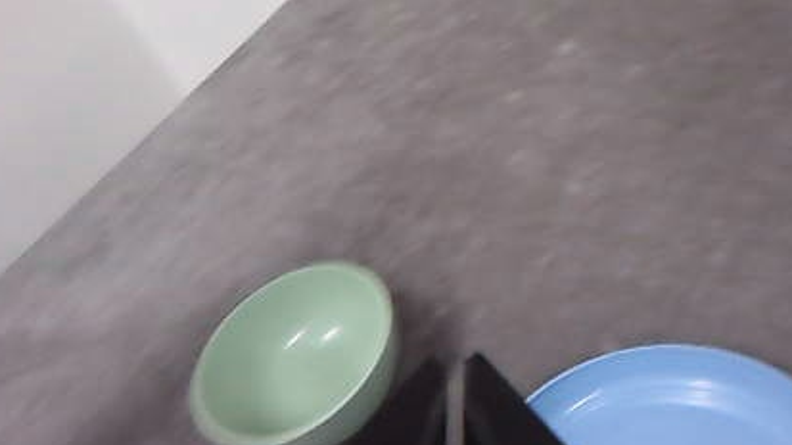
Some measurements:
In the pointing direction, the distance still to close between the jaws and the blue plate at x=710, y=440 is 267 millimetres.
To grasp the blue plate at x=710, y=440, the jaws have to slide right.
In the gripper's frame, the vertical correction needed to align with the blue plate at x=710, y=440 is 219 millimetres down.
